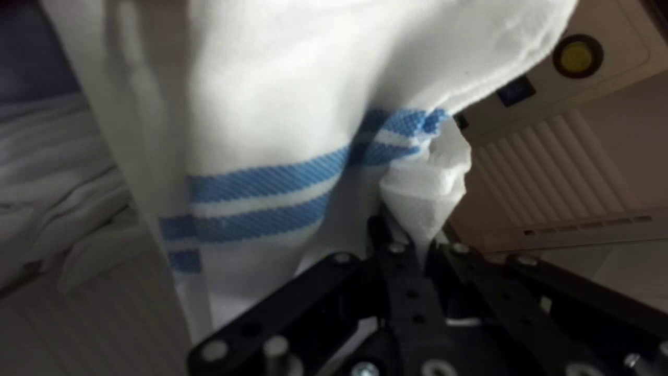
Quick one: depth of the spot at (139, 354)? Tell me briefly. The camera sees the spot at (139, 354) at a depth of 11 inches.
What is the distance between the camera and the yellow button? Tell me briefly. From the viewpoint of this photo, the yellow button is 8 inches away.
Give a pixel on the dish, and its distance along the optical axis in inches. The camera can't see the dish from here.
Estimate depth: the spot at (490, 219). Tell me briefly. From the lens, the spot at (490, 219) is about 14 inches away.
